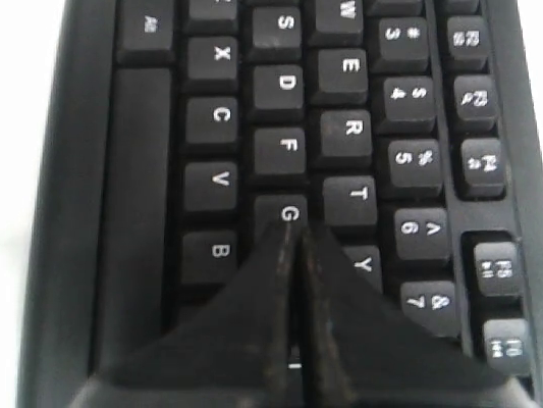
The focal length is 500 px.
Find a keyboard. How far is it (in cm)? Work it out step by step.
Pixel: (261, 70)
Edges: (44, 163), (541, 163)
Apparent size = 541 - 44 = 497 px
Real size ≈ 14.4 cm
Distance from the camera = focal length * real size / apparent size = 500 * 14.4 / 497 = 14.5 cm
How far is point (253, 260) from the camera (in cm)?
9.5
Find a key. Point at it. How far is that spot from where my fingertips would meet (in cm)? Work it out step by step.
Where the fingertips would meet: pixel (297, 284), depth ≈ 12.0 cm
Key: pixel (145, 36), depth ≈ 15.0 cm
Ahead = object depth - fingertip depth = 15.0 - 12.0 = 3.0 cm
Right of the fingertips ≈ -4.5 cm
Down from the fingertips ≈ -6.5 cm
Straight-line distance = sqrt(ahead^2 + right^2 + down^2) = sqrt(3.0^2 + (-4.5)^2 + (-6.5)^2) = 8.5 cm
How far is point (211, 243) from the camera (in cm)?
13.4
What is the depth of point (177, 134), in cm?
14.5
